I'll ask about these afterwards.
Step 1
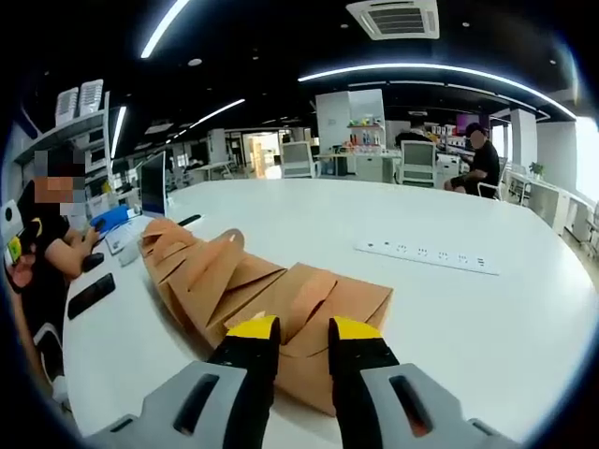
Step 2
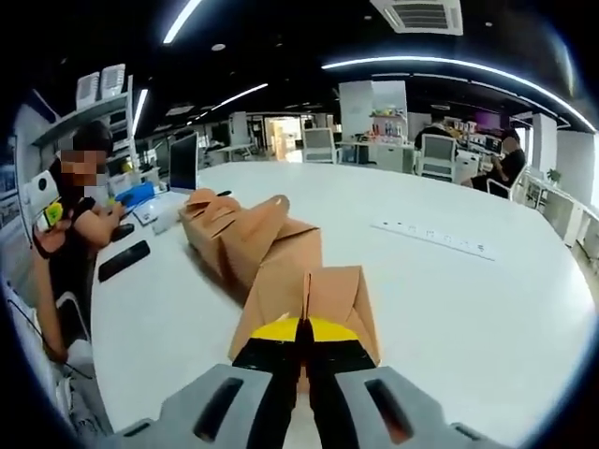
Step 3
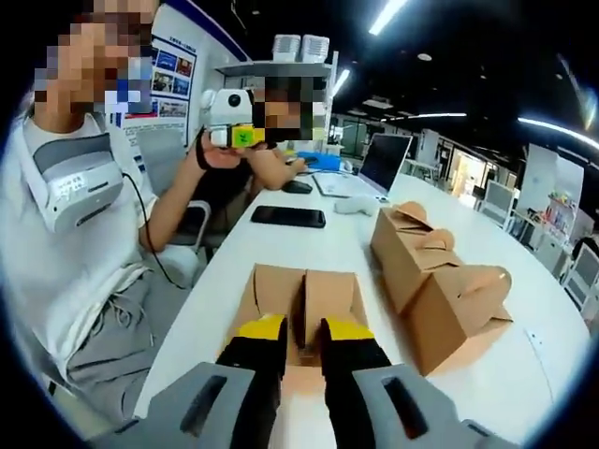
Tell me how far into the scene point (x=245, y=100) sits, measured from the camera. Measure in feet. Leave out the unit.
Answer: 0.9
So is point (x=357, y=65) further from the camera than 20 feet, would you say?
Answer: Nope
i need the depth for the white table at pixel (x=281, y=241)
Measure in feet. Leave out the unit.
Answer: 1.2
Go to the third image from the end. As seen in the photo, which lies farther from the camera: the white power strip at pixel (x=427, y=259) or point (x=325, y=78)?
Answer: point (x=325, y=78)
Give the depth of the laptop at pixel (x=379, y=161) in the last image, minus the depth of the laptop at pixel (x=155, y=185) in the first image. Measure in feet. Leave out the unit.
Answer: 0.6
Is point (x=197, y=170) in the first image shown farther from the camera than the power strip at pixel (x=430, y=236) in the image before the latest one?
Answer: Yep
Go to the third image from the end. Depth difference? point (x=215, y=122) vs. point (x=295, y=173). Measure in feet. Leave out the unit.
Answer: 7.0
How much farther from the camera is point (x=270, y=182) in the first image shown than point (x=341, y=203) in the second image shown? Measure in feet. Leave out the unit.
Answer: 1.8
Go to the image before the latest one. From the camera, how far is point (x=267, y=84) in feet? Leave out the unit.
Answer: 13.3
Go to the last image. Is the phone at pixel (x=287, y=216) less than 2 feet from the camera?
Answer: Yep
